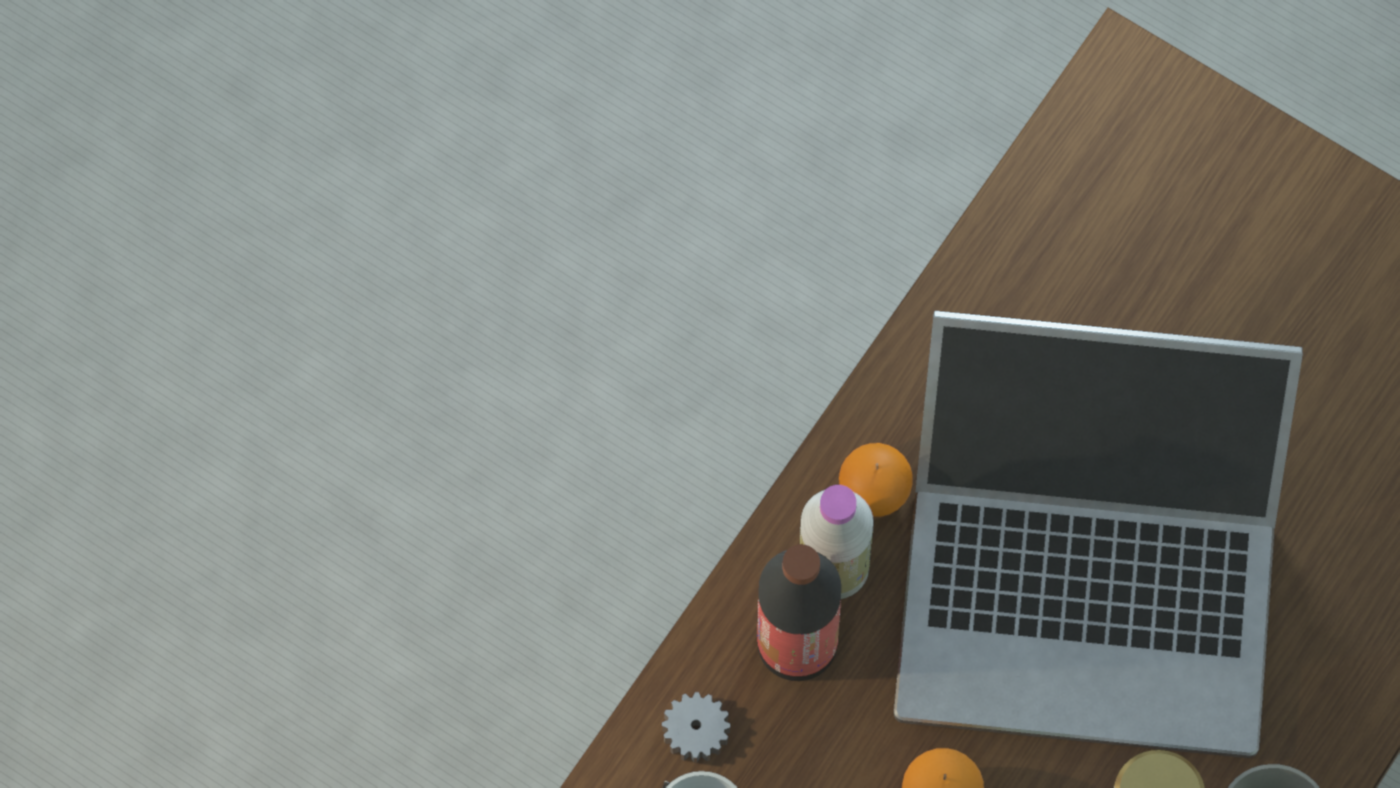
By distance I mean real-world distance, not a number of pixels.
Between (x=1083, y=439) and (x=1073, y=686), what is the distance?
20.7cm

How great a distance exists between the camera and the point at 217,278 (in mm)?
5035

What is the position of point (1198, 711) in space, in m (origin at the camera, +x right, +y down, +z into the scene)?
(0.416, 0.265, 4.190)

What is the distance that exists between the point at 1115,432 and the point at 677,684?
0.424m

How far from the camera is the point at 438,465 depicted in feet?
16.285

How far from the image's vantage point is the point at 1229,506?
4.237 m

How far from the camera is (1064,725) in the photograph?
418.6 cm

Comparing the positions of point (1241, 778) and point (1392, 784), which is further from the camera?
point (1392, 784)

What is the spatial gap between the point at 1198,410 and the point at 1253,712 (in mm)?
257

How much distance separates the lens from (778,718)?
420.1 centimetres

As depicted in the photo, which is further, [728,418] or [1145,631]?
[728,418]

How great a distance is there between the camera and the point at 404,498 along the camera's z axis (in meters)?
4.952

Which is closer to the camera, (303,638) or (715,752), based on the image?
(715,752)

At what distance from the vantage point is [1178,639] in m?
4.211

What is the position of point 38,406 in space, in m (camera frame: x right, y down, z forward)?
(-0.658, 0.012, 4.987)

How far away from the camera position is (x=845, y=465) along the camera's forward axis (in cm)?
423.4

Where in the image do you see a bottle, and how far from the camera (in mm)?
(840,533), 4114 mm

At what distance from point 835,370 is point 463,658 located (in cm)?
47.3
